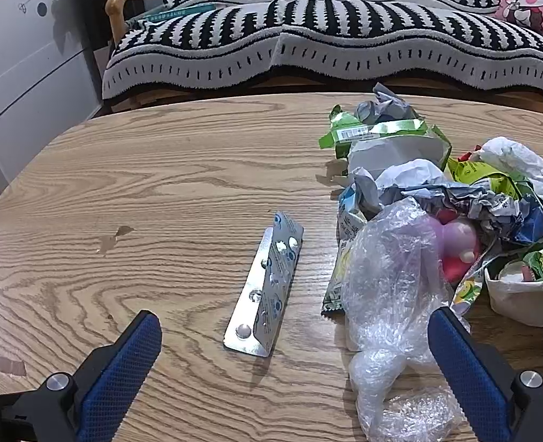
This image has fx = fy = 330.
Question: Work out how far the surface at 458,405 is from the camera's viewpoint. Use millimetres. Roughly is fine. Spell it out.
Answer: one hundred fifty-seven millimetres

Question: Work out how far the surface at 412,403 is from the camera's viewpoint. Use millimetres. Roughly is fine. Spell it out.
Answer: one hundred sixty-six millimetres

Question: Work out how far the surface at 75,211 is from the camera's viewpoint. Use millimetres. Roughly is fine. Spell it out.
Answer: three hundred thirty-five millimetres

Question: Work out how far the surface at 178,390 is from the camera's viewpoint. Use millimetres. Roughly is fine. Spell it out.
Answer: one hundred ninety-two millimetres

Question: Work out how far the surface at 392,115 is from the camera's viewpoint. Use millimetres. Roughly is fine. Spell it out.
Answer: three hundred eighteen millimetres

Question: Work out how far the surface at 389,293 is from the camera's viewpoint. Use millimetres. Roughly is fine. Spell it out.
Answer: one hundred ninety-one millimetres

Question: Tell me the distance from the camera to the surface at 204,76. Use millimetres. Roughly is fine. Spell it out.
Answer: eight hundred ninety-one millimetres

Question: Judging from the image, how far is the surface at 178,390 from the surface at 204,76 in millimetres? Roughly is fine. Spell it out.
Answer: eight hundred ninety-one millimetres

